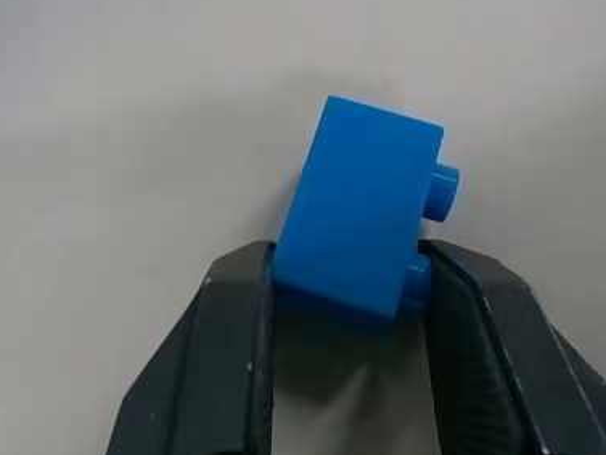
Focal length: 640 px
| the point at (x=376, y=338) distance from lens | 101 mm |
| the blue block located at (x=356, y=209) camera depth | 91 mm |
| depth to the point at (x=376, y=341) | 101 mm |
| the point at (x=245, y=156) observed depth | 117 mm |
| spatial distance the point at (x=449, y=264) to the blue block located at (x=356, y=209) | 15 mm |
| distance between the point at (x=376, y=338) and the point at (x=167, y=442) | 47 mm |
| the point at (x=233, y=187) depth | 115 mm |
